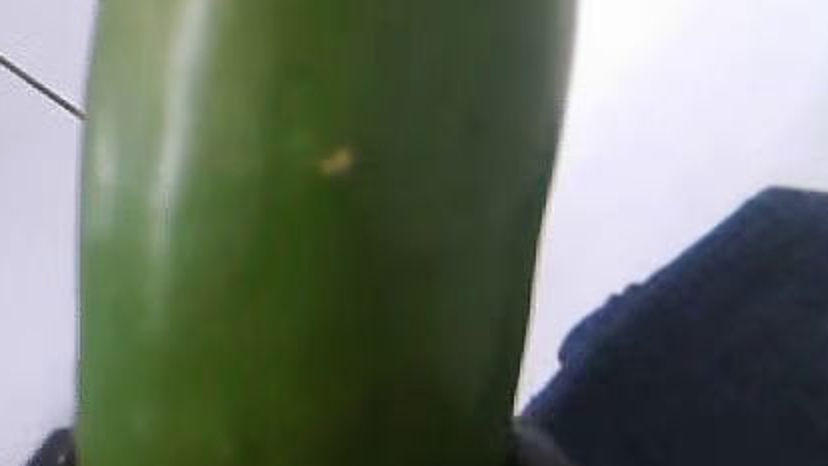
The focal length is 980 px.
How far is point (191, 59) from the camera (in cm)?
7.5
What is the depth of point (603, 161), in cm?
44.4
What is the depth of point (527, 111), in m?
0.082
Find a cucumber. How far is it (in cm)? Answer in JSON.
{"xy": [331, 41], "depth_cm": 7.4}
